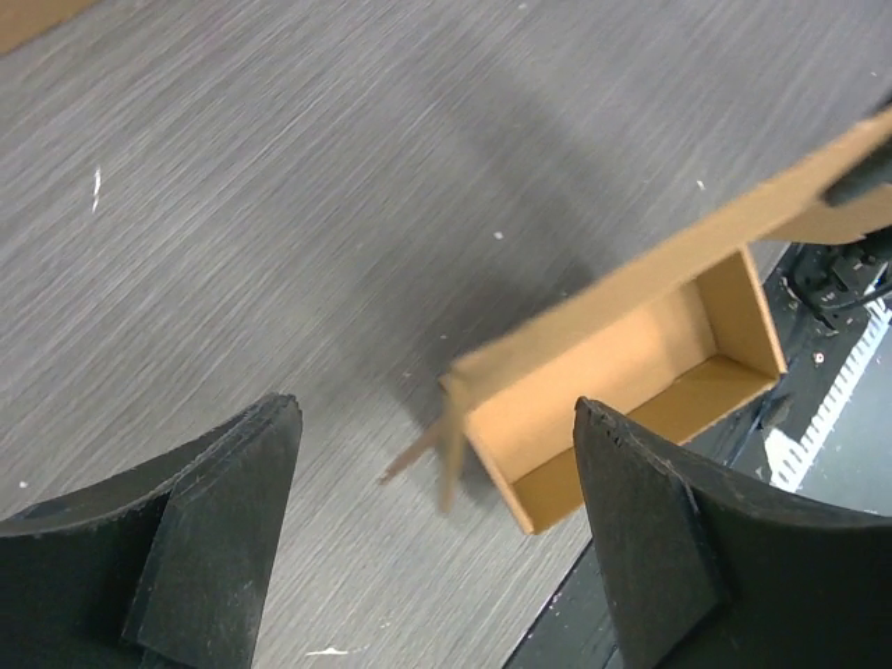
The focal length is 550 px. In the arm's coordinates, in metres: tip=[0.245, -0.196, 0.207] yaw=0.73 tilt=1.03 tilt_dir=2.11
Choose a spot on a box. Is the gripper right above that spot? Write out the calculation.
Box: at (671, 340)
Where the gripper would land: (343, 403)
Offset right in the picture ≈ 0.208 m
Offset up in the picture ≈ 0.042 m
Picture right, in the arm's axes = (cos(yaw), sin(yaw)) = (cos(0.73), sin(0.73)) = (0.745, 0.667)
Picture up, in the arm's axes = (-sin(yaw), cos(yaw)) = (-0.667, 0.745)
Move = offset right × picture right + offset up × picture up = 0.208 × (0.745, 0.667) + 0.042 × (-0.667, 0.745) = (0.127, 0.170) m
Target = tip + move = (0.245, -0.196) + (0.127, 0.170) = (0.372, -0.026) m
Distance to move = √(0.127² + 0.170²) = 0.212 m
Lined up (within 0.02 m)? 0.212 ≥ 0.02, so no
